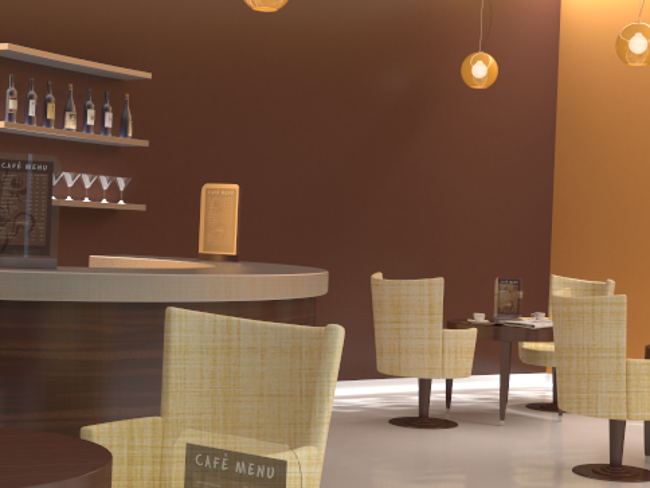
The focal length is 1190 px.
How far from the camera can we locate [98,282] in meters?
4.20

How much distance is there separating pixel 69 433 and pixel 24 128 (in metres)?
3.17

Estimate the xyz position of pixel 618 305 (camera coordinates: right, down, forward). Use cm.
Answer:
(155, 33, 624)

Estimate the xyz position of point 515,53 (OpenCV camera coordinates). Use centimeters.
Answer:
(168, -168, 1043)

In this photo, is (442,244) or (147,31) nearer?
(147,31)

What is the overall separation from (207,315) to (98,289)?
0.56 metres

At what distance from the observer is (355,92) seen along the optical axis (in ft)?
31.3

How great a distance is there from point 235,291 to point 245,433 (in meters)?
0.91

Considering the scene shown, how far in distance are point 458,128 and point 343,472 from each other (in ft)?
14.7

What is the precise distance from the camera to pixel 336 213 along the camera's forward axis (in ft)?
31.0

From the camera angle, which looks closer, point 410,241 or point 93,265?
point 93,265

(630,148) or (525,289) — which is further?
(525,289)

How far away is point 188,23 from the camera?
8.44 m

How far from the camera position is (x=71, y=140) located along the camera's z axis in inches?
301

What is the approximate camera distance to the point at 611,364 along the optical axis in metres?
6.29

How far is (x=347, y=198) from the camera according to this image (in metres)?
9.51

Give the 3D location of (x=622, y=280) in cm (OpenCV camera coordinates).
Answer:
(248, 30, 988)

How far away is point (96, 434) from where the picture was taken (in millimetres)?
3509

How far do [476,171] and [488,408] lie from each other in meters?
2.23

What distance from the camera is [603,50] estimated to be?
10158mm

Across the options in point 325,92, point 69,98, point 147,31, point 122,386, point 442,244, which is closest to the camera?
point 122,386

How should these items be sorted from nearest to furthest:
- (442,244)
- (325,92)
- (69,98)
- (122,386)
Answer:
1. (122,386)
2. (69,98)
3. (325,92)
4. (442,244)

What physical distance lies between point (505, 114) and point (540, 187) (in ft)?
2.45
